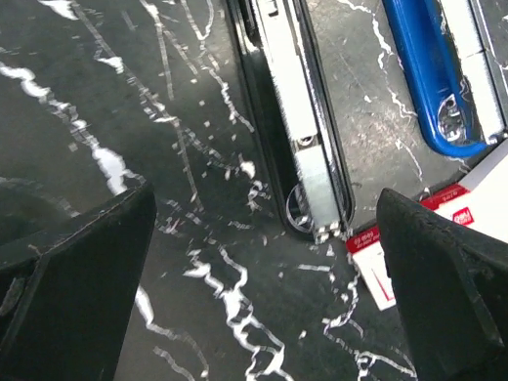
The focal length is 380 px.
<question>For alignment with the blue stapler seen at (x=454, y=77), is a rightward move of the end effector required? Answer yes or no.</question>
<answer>Yes.</answer>
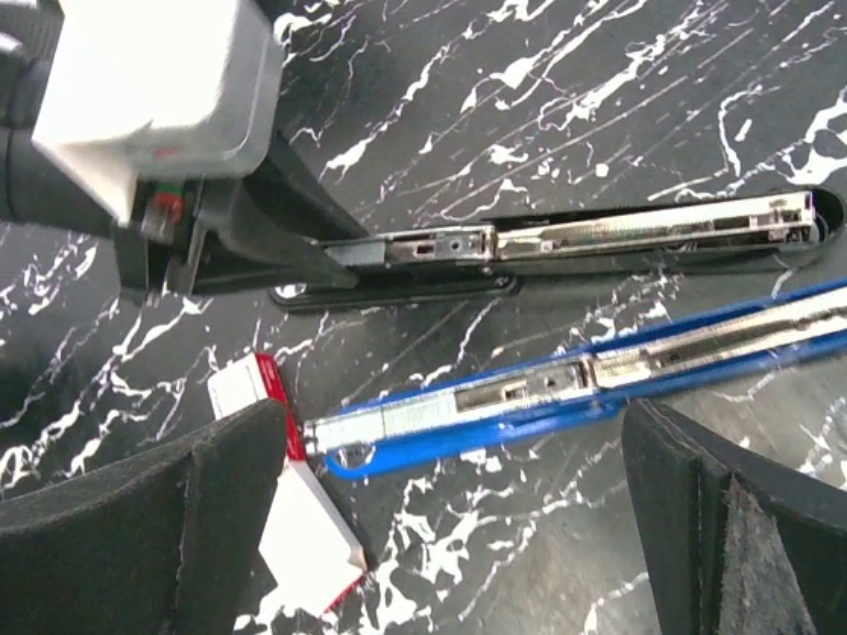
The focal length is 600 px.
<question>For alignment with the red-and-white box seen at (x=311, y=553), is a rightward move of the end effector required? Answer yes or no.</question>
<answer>No.</answer>
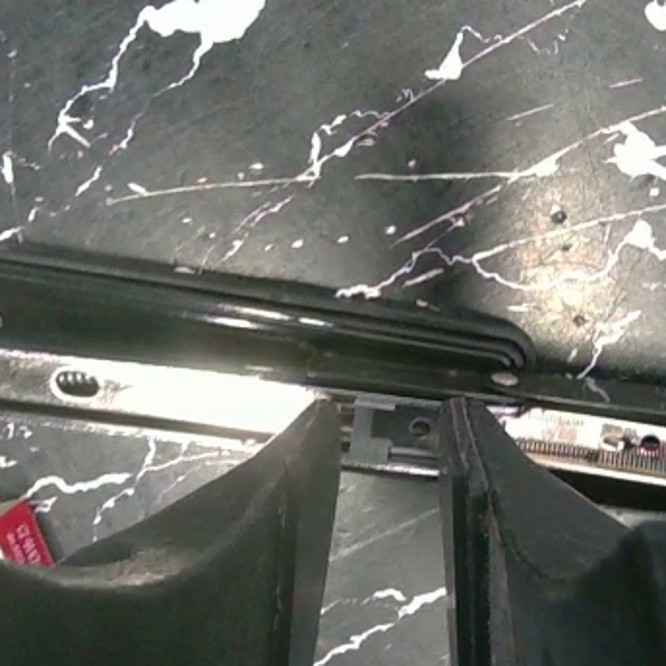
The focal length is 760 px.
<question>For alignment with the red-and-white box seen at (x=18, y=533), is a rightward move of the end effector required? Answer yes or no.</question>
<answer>No.</answer>
